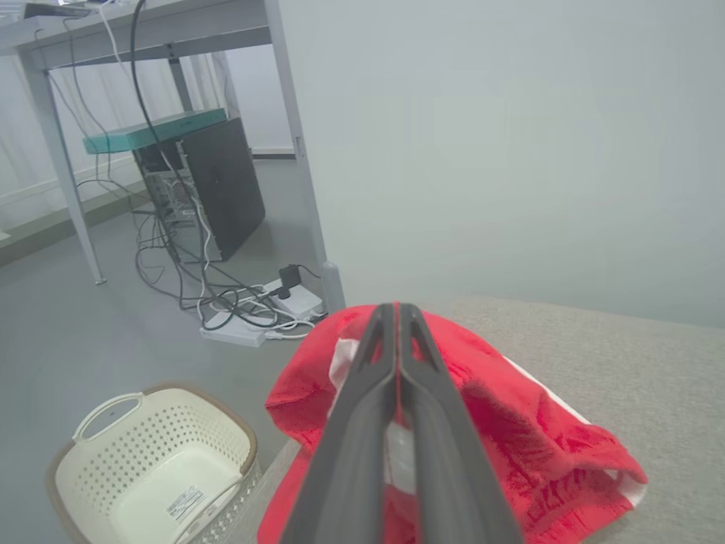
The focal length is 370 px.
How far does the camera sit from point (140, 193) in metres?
2.385

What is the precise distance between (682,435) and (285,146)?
313.5 cm

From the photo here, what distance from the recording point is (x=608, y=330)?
0.348 metres

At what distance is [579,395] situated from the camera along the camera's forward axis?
0.277m

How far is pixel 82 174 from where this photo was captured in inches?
83.73

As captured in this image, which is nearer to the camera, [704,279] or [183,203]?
[704,279]

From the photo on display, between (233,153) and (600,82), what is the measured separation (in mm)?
1471

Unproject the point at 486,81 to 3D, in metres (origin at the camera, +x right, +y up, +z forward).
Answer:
(0.184, 0.284, 0.543)

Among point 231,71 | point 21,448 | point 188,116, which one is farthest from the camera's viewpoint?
point 231,71

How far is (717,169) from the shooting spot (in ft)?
1.497

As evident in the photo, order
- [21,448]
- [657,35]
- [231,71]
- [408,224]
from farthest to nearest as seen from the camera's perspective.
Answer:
1. [231,71]
2. [21,448]
3. [408,224]
4. [657,35]

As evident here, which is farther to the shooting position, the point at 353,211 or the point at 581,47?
the point at 353,211

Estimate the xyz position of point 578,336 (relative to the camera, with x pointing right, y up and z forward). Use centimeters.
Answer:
(21.6, -6.5, 34.7)

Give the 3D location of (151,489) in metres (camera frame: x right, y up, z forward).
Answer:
(-0.382, -0.394, 0.682)

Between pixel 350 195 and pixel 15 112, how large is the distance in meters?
2.007

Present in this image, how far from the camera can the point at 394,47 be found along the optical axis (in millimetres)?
577

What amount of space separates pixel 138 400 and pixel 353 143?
0.601m

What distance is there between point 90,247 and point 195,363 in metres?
0.729

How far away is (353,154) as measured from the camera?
69.5 cm

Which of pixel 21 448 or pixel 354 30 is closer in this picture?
pixel 354 30

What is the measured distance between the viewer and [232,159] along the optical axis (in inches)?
64.72

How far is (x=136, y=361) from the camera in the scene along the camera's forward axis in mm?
1042

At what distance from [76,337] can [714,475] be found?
1470mm
